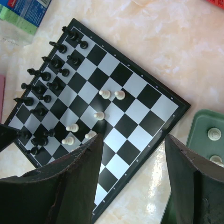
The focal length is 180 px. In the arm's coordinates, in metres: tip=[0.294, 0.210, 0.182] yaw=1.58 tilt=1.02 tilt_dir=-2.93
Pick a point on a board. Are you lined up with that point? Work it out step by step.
Board: pixel (129, 126)
Spot straight below the gripper: (164, 136)
Offset right in the image ≈ -0.057 m
Offset up in the image ≈ 0.018 m
Image right, in the arm's axes = (cos(yaw), sin(yaw)) = (cos(1.58), sin(1.58)) = (-0.009, 1.000)
Image up, in the arm's axes = (-sin(yaw), cos(yaw)) = (-1.000, -0.009)
Move = offset right × image right + offset up × image up = -0.057 × (-0.009, 1.000) + 0.018 × (-1.000, -0.009) = (-0.017, -0.057) m
Goal = tip + move = (0.294, 0.210) + (-0.017, -0.057) = (0.277, 0.153) m
Distance to move = √((-0.017)² + (-0.057)²) = 0.059 m
Lined up (within 0.02 m)? 0.059 ≥ 0.02, so no
